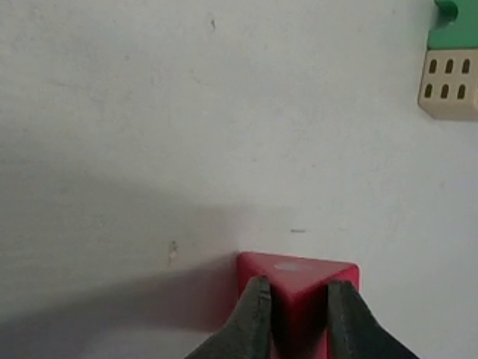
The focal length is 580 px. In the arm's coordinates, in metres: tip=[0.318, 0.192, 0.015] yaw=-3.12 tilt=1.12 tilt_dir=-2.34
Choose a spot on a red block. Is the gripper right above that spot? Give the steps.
Red block: pixel (299, 280)
Where the gripper would land: (209, 257)
Error right in the picture ≈ -0.007 m (measured in the arm's xy plane; from this camera angle, the point appears right of the landing spot)
Error up in the picture ≈ 0.001 m
Picture right, in the arm's axes = (cos(yaw), sin(yaw)) = (cos(-3.12), sin(-3.12)) = (-1.000, -0.022)
Picture up, in the arm's axes = (-sin(yaw), cos(yaw)) = (0.022, -1.000)
Move = error right × picture right + error up × picture up = -0.007 × (-1.000, -0.022) + 0.001 × (0.022, -1.000) = (0.007, -0.001) m
New position = tip + move = (0.318, 0.192) + (0.007, -0.001) = (0.325, 0.191) m
Length of the move = √(0.007² + (-0.001)²) = 0.007 m
Lined up (within 0.02 m)? 0.007 < 0.02, so yes
